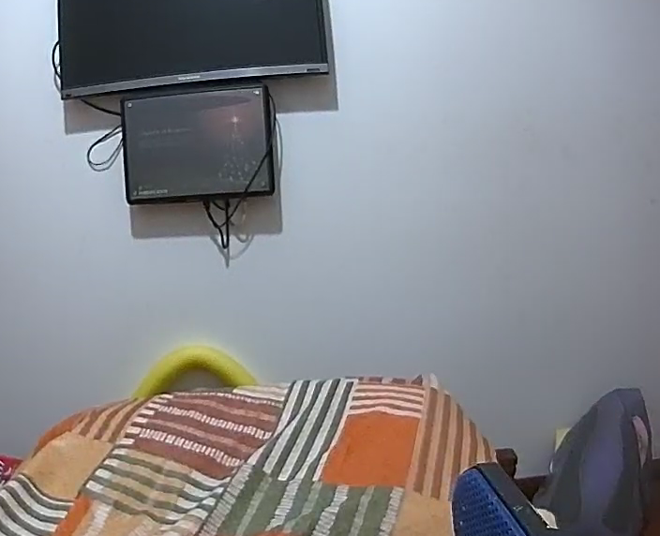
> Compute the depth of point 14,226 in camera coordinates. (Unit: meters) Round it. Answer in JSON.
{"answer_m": 1.5}
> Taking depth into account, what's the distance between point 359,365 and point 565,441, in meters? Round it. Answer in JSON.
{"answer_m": 0.7}
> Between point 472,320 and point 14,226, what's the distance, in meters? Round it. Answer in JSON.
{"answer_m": 1.3}
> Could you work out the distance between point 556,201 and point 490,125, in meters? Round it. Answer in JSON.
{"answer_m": 0.3}
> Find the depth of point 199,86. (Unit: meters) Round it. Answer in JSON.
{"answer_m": 1.4}
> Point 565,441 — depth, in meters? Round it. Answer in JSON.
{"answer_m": 1.6}
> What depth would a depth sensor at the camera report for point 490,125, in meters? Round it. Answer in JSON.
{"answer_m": 1.5}
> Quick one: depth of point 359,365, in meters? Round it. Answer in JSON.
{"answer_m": 1.6}
